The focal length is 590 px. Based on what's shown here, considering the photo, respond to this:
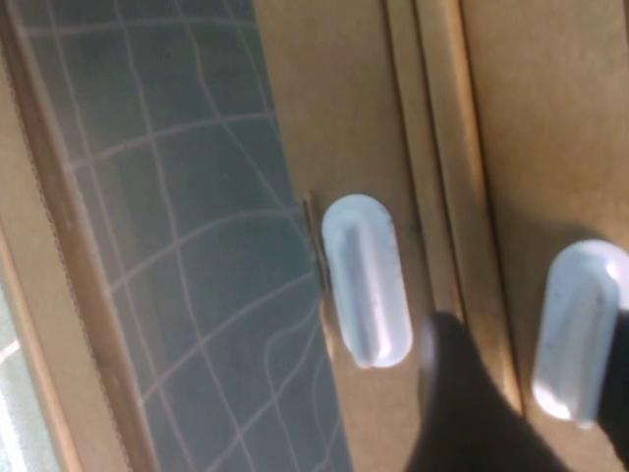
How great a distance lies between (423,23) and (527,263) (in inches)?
1.98

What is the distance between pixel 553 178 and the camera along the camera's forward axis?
0.111m

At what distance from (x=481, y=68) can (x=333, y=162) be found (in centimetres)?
3.5

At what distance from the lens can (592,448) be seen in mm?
119

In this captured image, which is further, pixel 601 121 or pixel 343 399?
pixel 343 399

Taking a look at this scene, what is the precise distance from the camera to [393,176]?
4.84 inches

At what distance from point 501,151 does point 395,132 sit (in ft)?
0.069

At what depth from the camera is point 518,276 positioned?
11.8 centimetres

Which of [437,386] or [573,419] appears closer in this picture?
[437,386]

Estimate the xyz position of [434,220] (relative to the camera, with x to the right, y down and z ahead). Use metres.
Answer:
(0.026, -0.004, 0.121)

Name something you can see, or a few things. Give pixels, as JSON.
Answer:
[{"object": "window", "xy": [198, 247]}]

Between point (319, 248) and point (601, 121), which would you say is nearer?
point (601, 121)

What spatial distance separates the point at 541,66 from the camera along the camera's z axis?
4.24 inches

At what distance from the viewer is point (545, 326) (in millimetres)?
114

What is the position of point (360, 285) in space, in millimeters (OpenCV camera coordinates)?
(11, 9, 124)

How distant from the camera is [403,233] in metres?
0.125

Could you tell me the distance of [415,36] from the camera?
114 mm

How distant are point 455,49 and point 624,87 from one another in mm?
30
